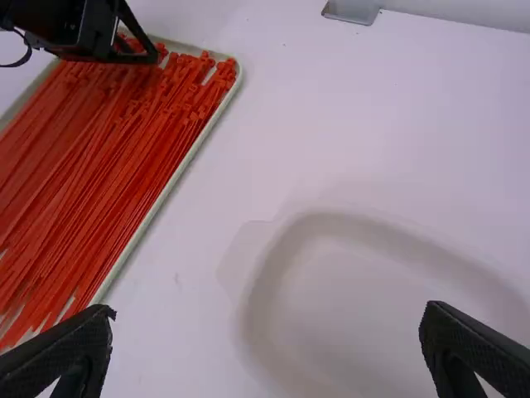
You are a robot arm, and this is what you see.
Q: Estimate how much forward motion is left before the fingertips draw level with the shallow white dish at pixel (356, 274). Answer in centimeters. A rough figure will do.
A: 14 centimeters
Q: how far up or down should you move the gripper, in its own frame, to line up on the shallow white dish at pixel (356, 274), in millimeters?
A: down: 95 millimeters
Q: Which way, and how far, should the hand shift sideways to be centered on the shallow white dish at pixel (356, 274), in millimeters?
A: right: 72 millimeters
